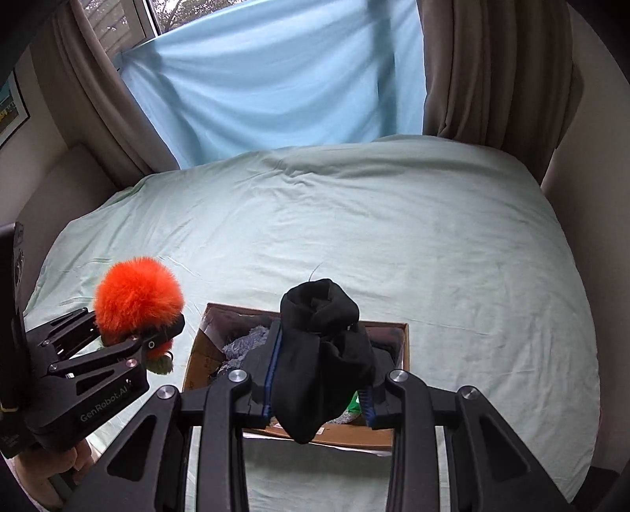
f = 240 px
Question: The spot at (214,150) or the cardboard box at (398,327), farther from camera?
Answer: the spot at (214,150)

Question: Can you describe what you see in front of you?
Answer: I see a bed covered with a pale green sheet, with an open cardboard box on it and a bundle of black fabric held above the box by a black gripper. Another black gripper on the left, with a hand below it, holds a fluffy orange object. Behind the bed, a light blue cloth hangs over a window between brown curtains.

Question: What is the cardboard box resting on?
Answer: The cardboard box is resting on the bed with the pale green sheet.

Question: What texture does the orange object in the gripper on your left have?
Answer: Fluffy and fuzzy

